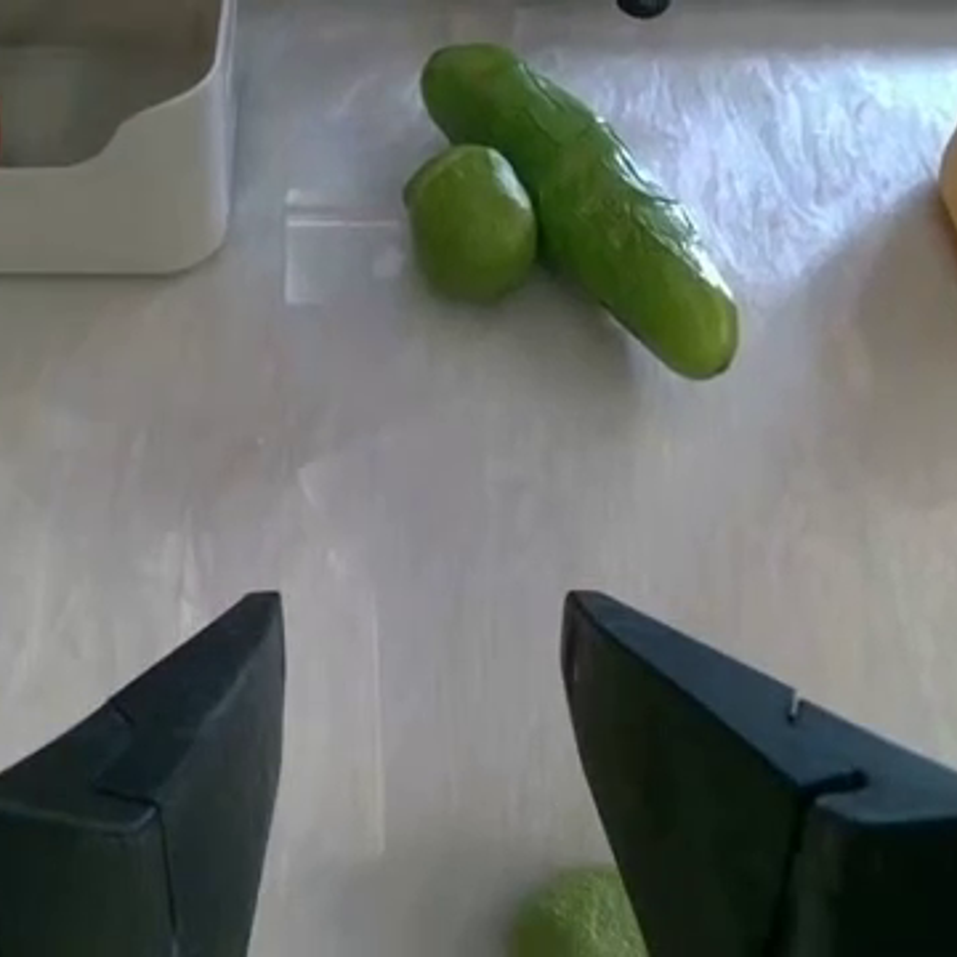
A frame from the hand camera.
**Using the wrist camera's axes, express the position of the cucumber at 618,235 relative to the lime at 463,198 as left/right, up/down and forward/back distances.**
5.1 centimeters right, 1.3 centimeters down and 0.2 centimeters back

**Would the gripper, opening to 2 centimeters, be wide enough for the lime? Answer yes or no.**
no

**Does the cucumber measure wider than 3 centimeters? Answer yes or no.**
yes

